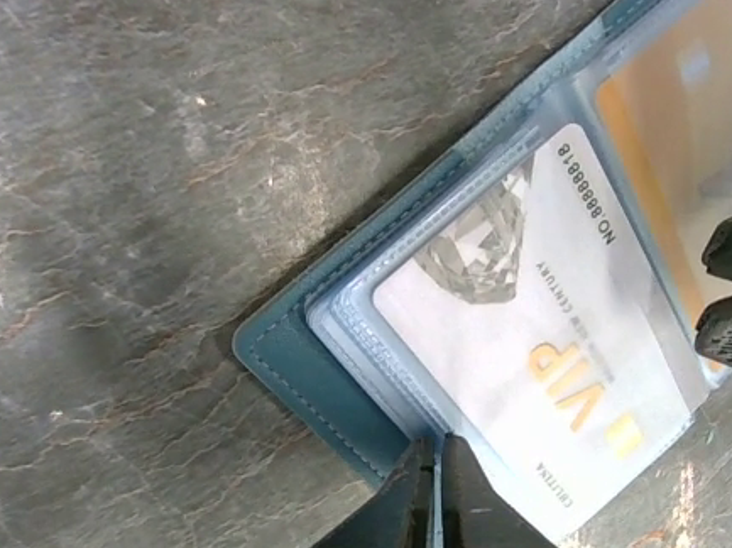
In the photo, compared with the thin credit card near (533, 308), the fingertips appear lower.
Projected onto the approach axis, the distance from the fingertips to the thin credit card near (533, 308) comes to 2 cm.
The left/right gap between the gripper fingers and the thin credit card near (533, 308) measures 2 cm to the right.
